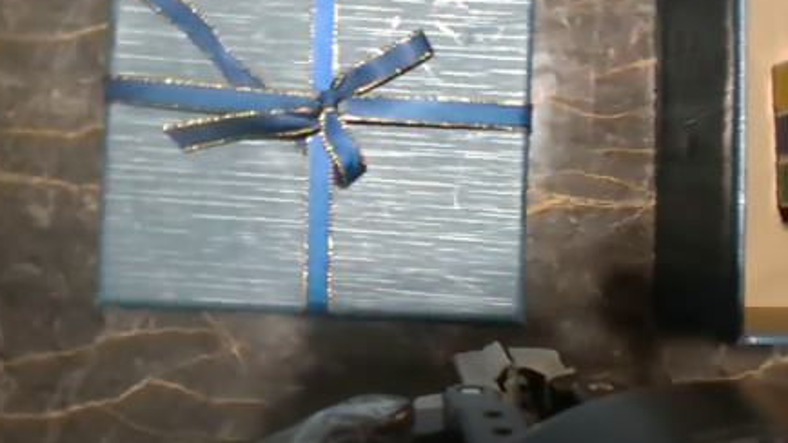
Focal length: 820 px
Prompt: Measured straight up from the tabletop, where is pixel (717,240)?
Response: 4.7 cm

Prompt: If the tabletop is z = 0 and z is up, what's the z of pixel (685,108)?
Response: 2.2 cm

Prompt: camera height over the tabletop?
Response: 32.7 cm

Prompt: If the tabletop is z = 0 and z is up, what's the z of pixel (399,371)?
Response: 0.0 cm

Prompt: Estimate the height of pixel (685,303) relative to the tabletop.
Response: 2.1 cm

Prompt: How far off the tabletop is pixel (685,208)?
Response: 2.3 cm

